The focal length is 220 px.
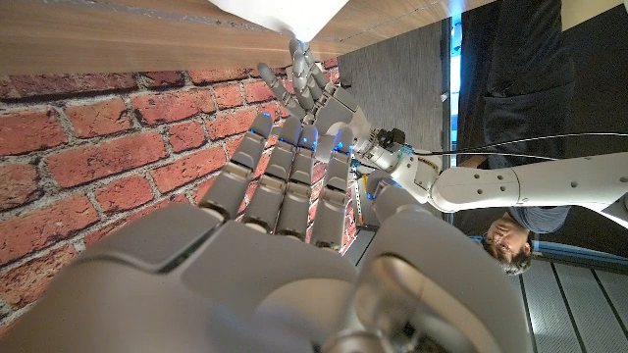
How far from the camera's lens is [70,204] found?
38.3cm

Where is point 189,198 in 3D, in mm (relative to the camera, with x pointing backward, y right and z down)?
(-541, -317, 33)

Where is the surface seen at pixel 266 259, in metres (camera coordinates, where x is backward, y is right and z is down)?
(-0.065, -0.015, 0.021)

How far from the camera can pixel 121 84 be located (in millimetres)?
436

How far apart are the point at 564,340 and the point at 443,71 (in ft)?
5.68

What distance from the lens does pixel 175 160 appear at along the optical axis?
51.4 centimetres

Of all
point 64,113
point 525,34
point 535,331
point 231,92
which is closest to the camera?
point 64,113

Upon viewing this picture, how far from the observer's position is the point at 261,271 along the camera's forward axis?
0.204 ft

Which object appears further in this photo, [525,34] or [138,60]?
[525,34]

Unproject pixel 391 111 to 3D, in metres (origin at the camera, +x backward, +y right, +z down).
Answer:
(-1.958, 0.657, -0.604)

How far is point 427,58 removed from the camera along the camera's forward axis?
66.75 inches

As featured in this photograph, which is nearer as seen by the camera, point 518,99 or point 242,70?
point 242,70

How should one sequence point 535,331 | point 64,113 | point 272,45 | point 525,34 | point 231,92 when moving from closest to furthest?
1. point 64,113
2. point 272,45
3. point 231,92
4. point 525,34
5. point 535,331

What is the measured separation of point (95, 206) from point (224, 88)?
1.256ft

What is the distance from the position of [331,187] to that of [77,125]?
519mm

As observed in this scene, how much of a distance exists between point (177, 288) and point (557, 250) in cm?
253.6

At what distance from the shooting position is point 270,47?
51.2 centimetres

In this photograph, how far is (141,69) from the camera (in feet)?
1.45

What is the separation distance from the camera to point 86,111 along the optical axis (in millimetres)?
399

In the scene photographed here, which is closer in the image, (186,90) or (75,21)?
(75,21)

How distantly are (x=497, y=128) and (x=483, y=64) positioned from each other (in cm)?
67.9

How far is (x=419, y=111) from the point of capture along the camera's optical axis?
183.4 centimetres

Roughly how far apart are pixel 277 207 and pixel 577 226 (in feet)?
8.04
